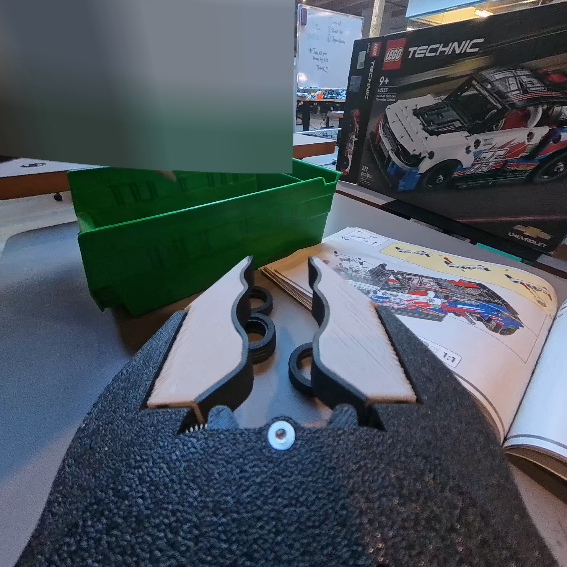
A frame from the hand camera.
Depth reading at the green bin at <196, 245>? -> 23.5 cm
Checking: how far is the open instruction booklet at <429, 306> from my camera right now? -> 22.0 cm
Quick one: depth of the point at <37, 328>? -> 23.4 cm
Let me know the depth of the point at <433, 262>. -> 29.1 cm
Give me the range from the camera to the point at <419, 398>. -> 6.3 cm
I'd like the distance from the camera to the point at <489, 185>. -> 37.5 cm
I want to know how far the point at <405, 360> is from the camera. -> 7.4 cm
